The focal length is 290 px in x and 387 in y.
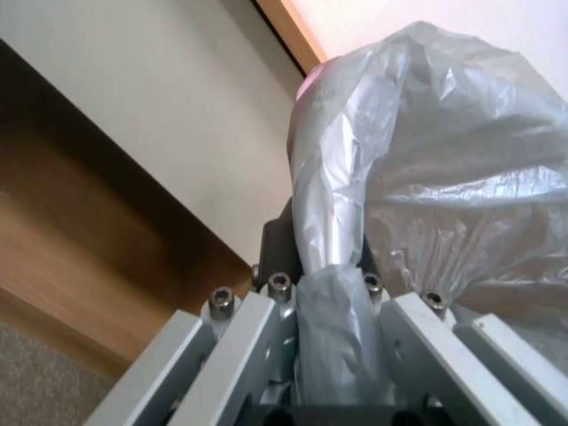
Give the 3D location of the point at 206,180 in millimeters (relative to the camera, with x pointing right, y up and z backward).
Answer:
(-69, 22, -259)

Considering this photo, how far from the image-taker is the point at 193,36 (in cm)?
20.5

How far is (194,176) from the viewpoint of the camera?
0.257 m

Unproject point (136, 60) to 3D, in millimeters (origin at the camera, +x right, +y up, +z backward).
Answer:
(-109, 85, -211)

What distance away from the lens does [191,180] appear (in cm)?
25.9

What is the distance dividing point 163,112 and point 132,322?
273 millimetres

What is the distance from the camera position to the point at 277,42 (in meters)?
0.208

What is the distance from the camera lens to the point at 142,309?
1.385 ft

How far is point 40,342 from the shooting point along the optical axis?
36.4 cm

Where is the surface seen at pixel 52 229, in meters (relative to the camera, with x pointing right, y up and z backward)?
(-0.305, -0.017, -0.375)

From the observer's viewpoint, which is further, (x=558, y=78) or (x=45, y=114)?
(x=558, y=78)

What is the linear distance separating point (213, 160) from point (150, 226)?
311mm

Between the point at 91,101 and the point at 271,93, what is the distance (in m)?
0.143

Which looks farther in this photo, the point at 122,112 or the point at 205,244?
the point at 205,244

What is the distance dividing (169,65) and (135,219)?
1.088 feet

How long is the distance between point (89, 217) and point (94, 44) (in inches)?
11.14

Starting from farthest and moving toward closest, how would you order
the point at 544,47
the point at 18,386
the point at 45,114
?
the point at 544,47 → the point at 45,114 → the point at 18,386

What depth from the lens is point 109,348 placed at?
1.199 feet

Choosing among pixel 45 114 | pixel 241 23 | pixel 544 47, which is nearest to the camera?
pixel 241 23

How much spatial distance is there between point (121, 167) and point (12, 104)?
0.510 ft

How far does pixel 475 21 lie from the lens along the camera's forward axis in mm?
513

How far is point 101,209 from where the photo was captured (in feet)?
1.462

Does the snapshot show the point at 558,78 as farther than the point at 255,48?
Yes
